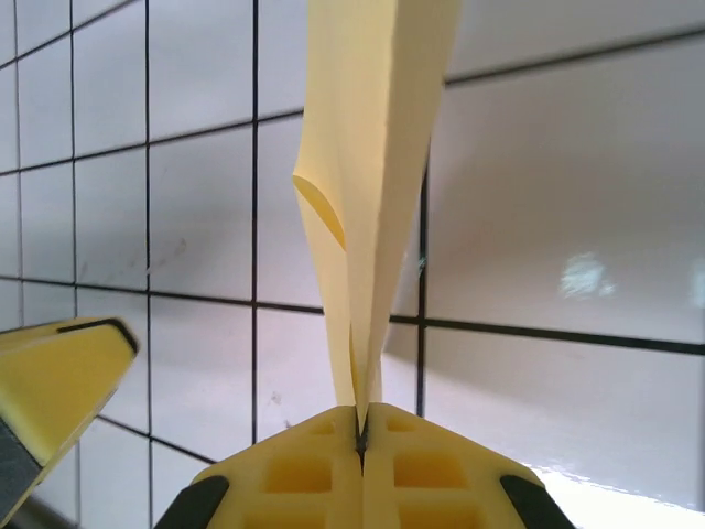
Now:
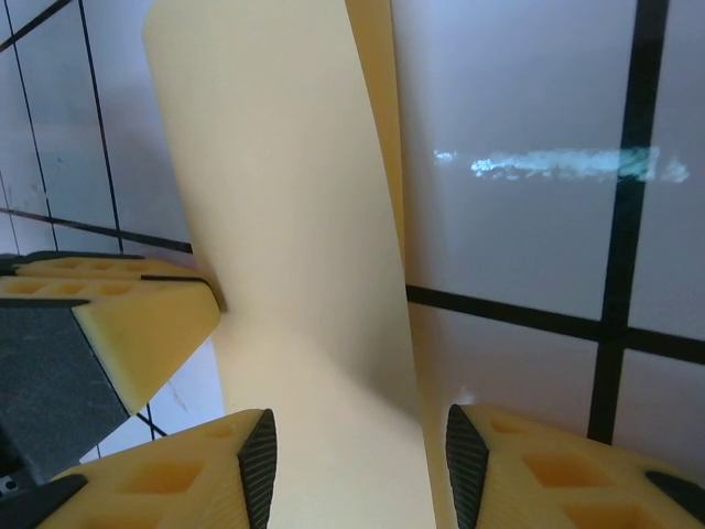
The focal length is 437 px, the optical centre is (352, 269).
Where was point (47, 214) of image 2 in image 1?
[144, 287]
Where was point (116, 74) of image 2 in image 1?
[286, 182]
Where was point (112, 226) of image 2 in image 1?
[247, 297]
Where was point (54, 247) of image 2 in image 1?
[144, 317]
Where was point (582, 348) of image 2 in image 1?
[696, 361]
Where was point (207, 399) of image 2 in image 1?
hidden
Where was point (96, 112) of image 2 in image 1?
[250, 208]
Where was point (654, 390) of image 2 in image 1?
out of view
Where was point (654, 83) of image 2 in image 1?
out of view
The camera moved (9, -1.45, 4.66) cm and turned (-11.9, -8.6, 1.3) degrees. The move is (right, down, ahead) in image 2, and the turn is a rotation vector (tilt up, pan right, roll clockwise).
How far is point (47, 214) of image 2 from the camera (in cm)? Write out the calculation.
Match in image 1: (144, 287)
Lens distortion: small
With the camera's turn undone = (144, 287) rotated by (11.9, 8.6, -1.3) degrees = (217, 201)
Disparity in x = 217 - 47 = 170 px
Pixels from centre = 217 - 352 = -135 px
Depth = (focal length * move right - pixels from centre * move ahead) / disparity = (437 * 9 - (-135) * 4.66) / 170 = (3933 - (-629.1)) / 170 = 4562.1 / 170 = 26.8 cm
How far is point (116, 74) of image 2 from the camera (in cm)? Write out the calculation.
Match in image 1: (286, 182)
Lens distortion: small
With the camera's turn undone = (286, 182) rotated by (11.9, 8.6, -1.3) degrees = (347, 85)
Disparity in x = 347 - 116 = 231 px
Pixels from centre = 347 - 352 = -5 px
Depth = (focal length * move right - pixels from centre * move ahead) / disparity = (437 * 9 - (-5) * 4.66) / 231 = (3933 - (-23.3)) / 231 = 3956.3 / 231 = 17.1 cm
